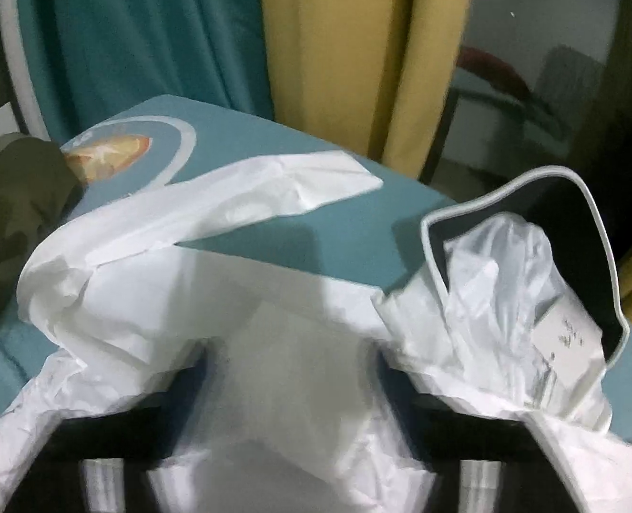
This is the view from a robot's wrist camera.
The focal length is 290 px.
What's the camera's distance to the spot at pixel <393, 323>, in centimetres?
19 centimetres
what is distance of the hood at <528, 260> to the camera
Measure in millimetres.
218 millimetres
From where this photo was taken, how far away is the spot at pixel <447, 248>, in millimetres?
214 millimetres
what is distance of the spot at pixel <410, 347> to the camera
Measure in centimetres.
19 centimetres
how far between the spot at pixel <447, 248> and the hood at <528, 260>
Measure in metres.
0.09 metres
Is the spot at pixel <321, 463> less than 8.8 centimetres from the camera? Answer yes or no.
no
